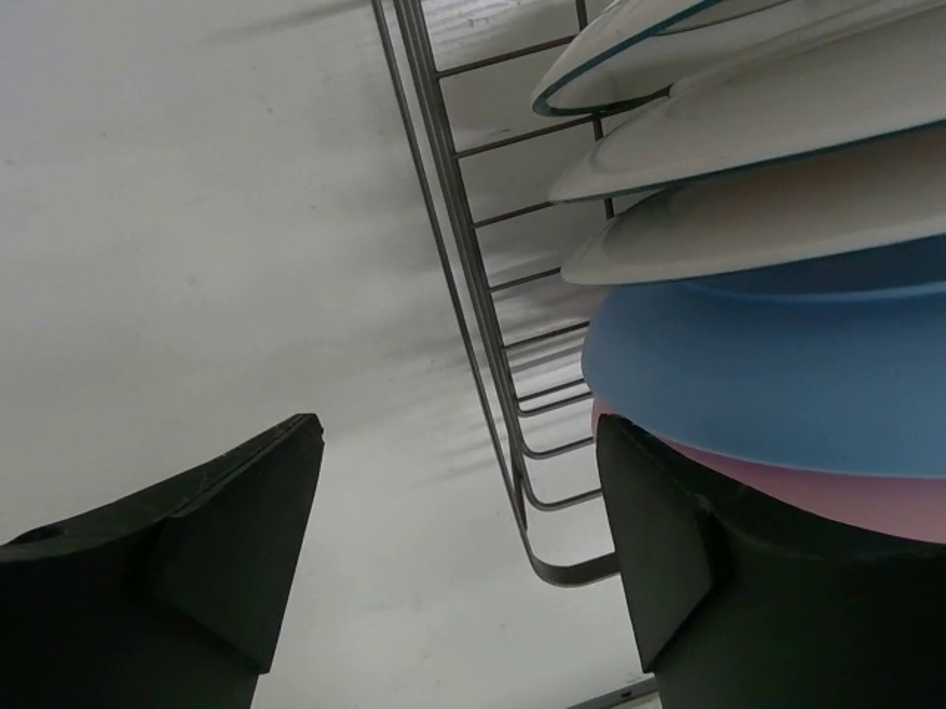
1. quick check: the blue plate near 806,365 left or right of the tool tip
right
